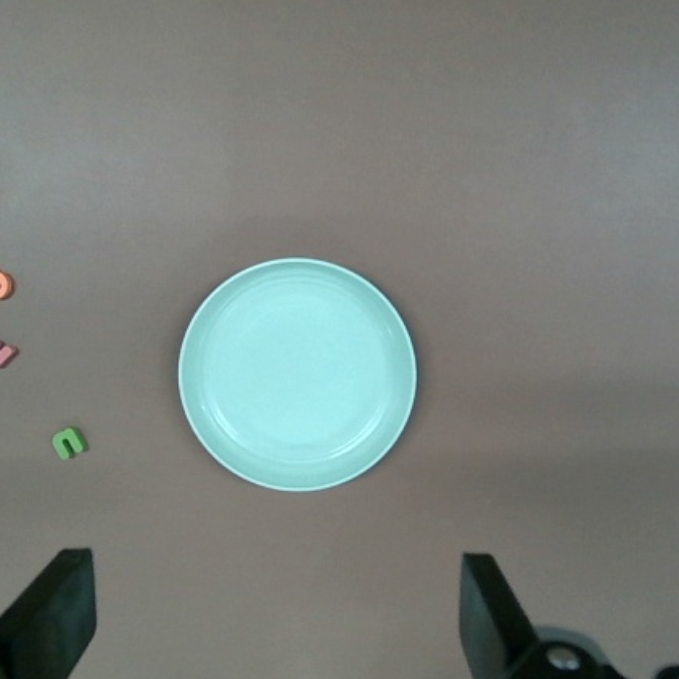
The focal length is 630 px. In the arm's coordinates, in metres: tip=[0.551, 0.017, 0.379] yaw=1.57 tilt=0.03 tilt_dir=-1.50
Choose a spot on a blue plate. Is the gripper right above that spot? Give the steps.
Blue plate: pixel (296, 374)
Spot straight below the gripper: (319, 358)
Error right in the image ~ -0.020 m
Error up in the image ~ -0.014 m
Image right, in the arm's axes = (cos(yaw), sin(yaw)) = (cos(1.57), sin(1.57)) = (0.001, 1.000)
Image up, in the arm's axes = (-sin(yaw), cos(yaw)) = (-1.000, 0.001)
Move = error right * image right + error up * image up = -0.020 * (0.001, 1.000) + (-0.014) * (-1.000, 0.001) = (0.014, -0.020) m
Target = tip + move = (0.551, 0.017) + (0.014, -0.020) = (0.565, -0.003) m
Length of the move = sqrt(0.014**2 + (-0.020)**2) = 0.024 m
Lined up (within 0.02 m)? 0.024 >= 0.02, so no
